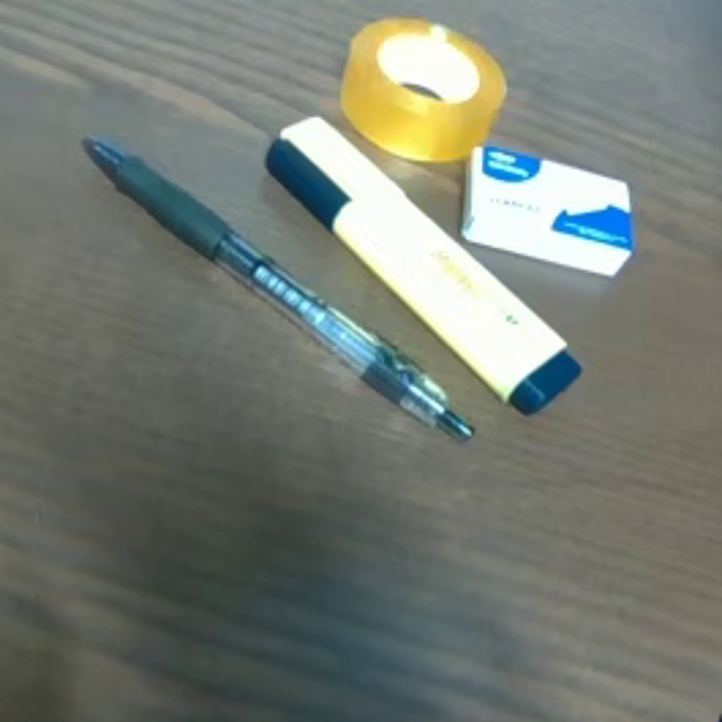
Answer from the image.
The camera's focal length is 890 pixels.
Length of the yellow highlighter (longest side)? Give it in cm. Return JSON. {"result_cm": 11.6}
how wide the yellow highlighter is? Give it in cm. Return JSON. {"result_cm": 2.3}
